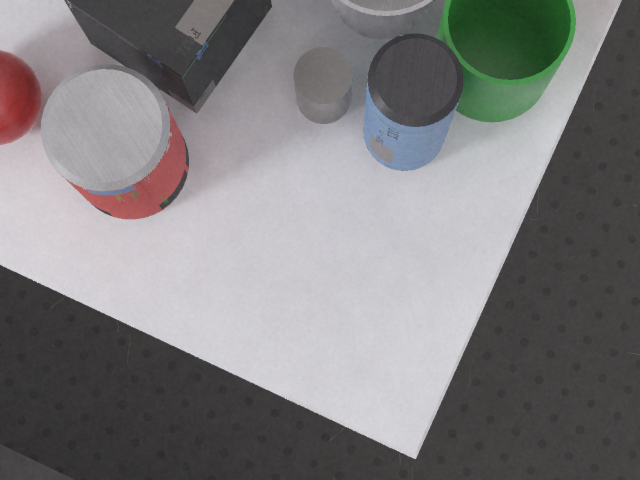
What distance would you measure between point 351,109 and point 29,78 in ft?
0.673

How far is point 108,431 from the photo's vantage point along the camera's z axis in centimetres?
157.1

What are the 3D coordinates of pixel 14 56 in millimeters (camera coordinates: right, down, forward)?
(-191, -115, 851)

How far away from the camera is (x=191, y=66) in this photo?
2.624 feet

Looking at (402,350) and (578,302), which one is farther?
(578,302)

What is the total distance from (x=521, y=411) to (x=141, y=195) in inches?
34.03

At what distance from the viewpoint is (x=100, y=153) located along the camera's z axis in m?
0.769

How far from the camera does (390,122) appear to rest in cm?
75.6

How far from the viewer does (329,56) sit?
2.737 feet

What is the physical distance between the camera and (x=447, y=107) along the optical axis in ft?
2.452

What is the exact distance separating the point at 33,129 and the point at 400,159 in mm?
241

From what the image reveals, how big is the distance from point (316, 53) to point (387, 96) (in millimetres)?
102

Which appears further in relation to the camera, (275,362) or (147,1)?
(275,362)

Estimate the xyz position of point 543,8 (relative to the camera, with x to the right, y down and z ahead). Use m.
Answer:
(0.139, -0.144, 0.844)

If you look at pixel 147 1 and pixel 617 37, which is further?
pixel 617 37

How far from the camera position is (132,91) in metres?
0.774

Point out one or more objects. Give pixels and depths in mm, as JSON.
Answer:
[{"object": "can", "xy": [115, 141], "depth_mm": 770}]

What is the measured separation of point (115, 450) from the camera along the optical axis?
1567 mm
